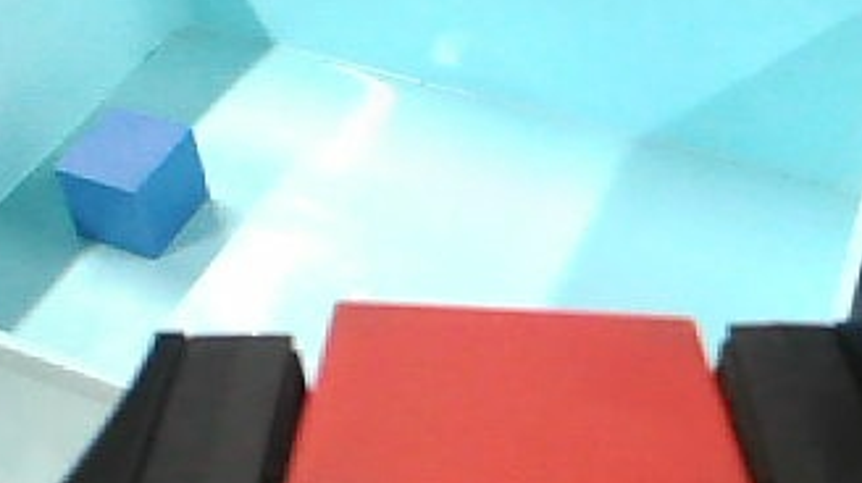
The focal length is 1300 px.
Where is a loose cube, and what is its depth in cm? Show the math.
Pixel: (132, 179)
Opposite edges: (65, 157), (204, 204)
Size in the image = sqrt((204 - 65)^2 + (204 - 157)^2) = 147 px
True size: about 5.2 cm
Depth = focal length * true size / size in the image = 1300 * 5.2 / 147 = 46.0 cm
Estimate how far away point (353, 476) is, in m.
0.096
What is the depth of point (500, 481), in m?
0.097
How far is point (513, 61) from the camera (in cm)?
50.0
